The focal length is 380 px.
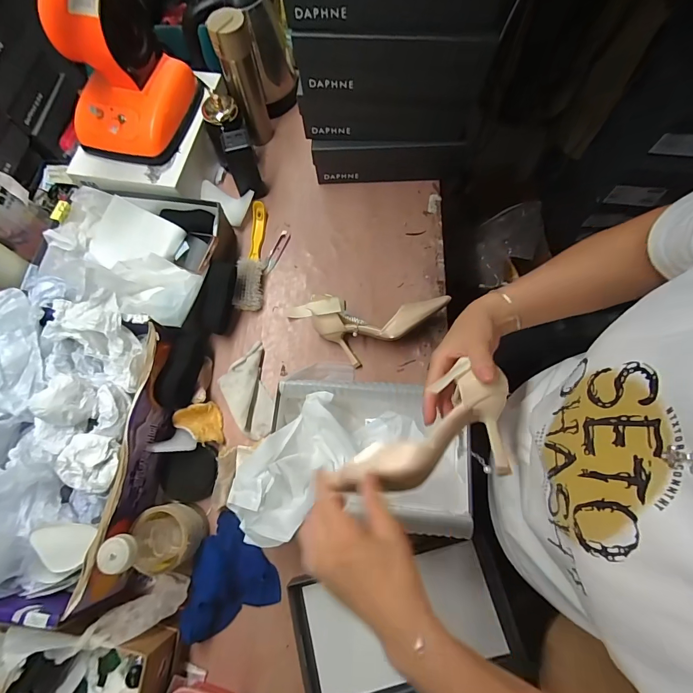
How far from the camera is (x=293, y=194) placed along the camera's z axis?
821 millimetres

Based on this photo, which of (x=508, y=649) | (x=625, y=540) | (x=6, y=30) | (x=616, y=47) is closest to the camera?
(x=625, y=540)

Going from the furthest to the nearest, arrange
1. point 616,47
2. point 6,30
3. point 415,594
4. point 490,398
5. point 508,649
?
point 616,47, point 6,30, point 508,649, point 490,398, point 415,594

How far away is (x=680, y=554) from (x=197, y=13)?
99.0cm

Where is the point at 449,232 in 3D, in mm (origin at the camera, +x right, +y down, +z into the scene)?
(301, -332, 1105)

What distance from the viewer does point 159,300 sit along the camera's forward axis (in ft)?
1.964

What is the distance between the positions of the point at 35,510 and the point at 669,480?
0.676 meters

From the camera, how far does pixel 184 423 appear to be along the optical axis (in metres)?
0.629

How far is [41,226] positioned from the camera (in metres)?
0.726

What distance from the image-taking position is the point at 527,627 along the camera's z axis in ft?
2.122

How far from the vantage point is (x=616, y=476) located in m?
0.255

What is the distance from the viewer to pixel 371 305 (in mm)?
738

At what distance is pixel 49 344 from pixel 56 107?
0.584m

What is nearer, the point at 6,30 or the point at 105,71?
the point at 105,71

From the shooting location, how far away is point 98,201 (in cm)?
71.7

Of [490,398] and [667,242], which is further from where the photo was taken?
[490,398]

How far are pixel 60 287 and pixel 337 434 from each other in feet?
1.587

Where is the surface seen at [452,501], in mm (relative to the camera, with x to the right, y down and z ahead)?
(156, 230, 560)

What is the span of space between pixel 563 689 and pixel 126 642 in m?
0.650

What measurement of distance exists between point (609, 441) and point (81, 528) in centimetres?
61.2

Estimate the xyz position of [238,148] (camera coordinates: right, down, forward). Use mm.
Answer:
(-197, -361, 691)

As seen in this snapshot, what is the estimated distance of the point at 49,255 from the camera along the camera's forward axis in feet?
2.250

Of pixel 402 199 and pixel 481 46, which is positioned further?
pixel 402 199
